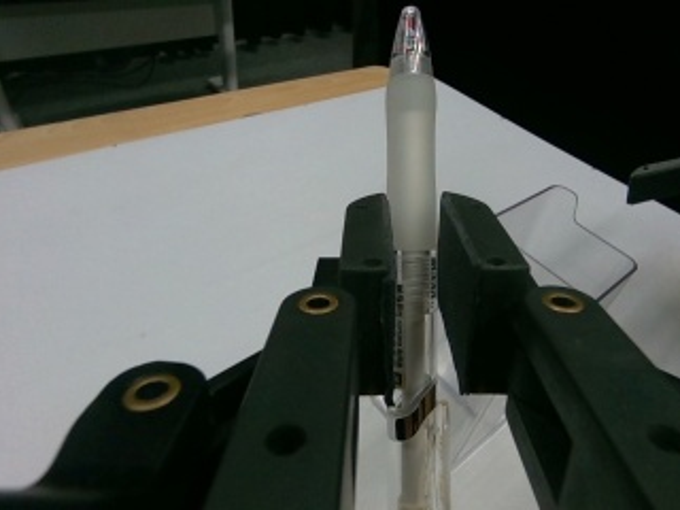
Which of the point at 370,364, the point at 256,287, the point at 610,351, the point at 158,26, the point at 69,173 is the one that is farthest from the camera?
the point at 158,26

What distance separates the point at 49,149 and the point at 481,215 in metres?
0.461

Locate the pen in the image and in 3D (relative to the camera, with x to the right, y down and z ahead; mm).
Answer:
(413,160), at (17, -22, 108)

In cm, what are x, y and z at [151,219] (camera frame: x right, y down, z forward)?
(-14.1, -2.6, 36.0)

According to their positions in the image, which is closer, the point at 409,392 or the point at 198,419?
the point at 198,419

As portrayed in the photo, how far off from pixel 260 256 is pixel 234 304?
1.89 inches

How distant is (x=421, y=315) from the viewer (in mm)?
100

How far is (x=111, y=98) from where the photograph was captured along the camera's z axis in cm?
185.3

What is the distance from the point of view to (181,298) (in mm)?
306

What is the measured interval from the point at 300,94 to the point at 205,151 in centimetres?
19.0

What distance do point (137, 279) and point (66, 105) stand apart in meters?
1.805

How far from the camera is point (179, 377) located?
6.5 cm

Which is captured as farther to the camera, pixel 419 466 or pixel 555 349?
pixel 419 466

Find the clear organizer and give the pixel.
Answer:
[570, 239]

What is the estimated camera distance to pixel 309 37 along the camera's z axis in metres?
2.555

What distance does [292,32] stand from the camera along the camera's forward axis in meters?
2.448

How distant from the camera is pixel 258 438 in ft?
0.168

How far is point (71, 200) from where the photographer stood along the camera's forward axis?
0.369 m

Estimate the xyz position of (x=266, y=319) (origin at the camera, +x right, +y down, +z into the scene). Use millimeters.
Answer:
(-46, 41, 298)
